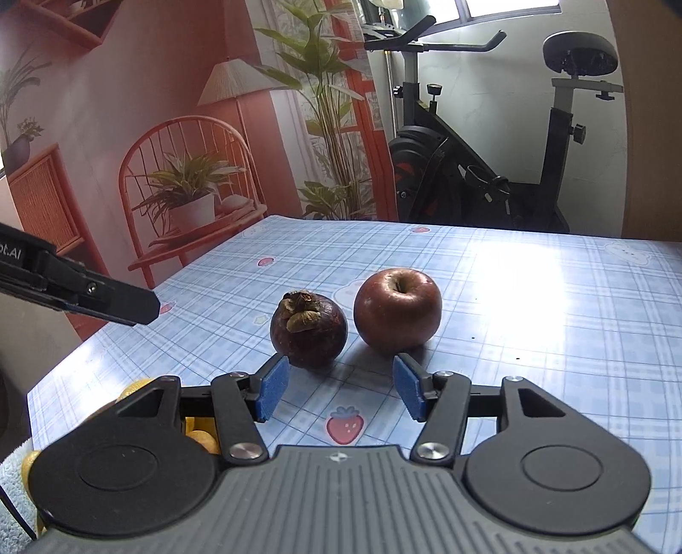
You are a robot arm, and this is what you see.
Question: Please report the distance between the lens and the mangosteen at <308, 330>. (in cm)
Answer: 21.4 centimeters.

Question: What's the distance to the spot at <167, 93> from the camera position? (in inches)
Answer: 26.7 inches.

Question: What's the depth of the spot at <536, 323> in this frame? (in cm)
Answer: 22.0 centimeters.

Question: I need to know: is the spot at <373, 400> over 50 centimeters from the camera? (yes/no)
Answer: No.

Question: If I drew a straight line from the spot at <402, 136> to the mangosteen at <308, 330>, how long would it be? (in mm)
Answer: 1107 millimeters.

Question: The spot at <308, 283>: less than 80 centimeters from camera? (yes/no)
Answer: Yes.

